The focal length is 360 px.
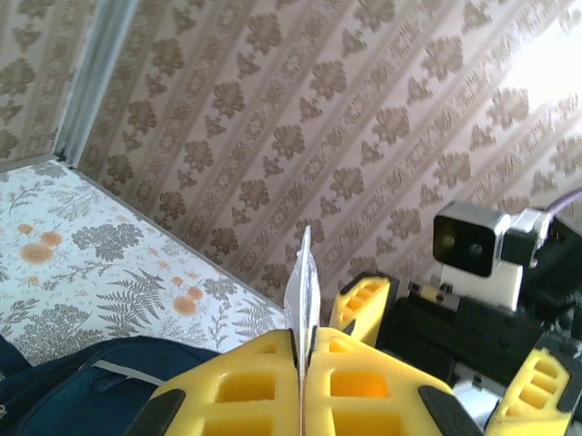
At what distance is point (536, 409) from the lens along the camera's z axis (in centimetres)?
17.3

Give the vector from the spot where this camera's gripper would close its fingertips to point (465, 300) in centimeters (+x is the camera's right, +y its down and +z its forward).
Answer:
(11.6, 2.2, 14.9)

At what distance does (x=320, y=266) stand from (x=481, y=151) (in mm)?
387

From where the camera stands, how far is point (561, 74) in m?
0.57

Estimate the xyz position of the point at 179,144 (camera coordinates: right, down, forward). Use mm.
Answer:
(-239, -154, 736)

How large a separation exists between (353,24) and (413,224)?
15.14 inches

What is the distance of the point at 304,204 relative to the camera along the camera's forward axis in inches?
28.81

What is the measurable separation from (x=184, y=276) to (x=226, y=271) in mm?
162

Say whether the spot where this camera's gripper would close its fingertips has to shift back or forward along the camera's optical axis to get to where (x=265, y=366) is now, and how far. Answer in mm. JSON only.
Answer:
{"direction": "back", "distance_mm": 23}

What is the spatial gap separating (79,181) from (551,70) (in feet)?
2.88

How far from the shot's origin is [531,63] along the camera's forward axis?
570 millimetres

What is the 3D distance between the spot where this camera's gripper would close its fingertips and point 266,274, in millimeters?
724

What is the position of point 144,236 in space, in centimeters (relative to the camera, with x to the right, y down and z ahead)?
(-29.4, 3.5, 69.3)

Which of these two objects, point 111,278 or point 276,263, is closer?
point 111,278

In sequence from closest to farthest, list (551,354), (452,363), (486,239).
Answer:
(551,354)
(486,239)
(452,363)

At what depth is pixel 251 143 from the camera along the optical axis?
2.316ft

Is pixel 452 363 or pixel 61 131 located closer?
pixel 452 363

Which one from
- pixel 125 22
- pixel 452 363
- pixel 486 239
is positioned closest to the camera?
pixel 486 239

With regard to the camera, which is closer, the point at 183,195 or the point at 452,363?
the point at 452,363

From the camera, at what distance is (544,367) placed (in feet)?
0.62

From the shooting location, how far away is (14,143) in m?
0.65

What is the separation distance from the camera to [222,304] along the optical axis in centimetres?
67.1

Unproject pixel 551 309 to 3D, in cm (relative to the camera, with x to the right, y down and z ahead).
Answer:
(21.7, 7.7, 29.5)

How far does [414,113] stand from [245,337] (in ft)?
1.66

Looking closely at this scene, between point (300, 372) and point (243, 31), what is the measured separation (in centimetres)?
67.9

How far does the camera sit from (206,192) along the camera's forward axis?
0.76 m

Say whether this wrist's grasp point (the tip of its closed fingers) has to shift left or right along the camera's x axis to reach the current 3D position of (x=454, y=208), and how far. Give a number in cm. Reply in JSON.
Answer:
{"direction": "right", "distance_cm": 10.6}
